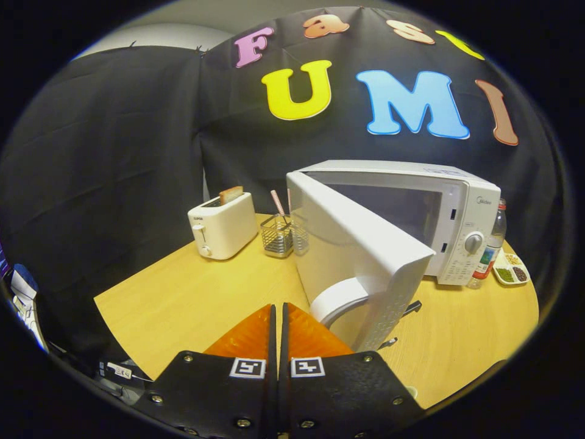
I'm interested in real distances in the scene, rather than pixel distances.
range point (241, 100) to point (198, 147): 364 millimeters
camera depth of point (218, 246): 518 millimeters
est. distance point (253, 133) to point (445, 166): 753 millimeters
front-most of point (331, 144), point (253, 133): Point (331, 144)
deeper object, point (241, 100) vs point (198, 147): Point (198, 147)
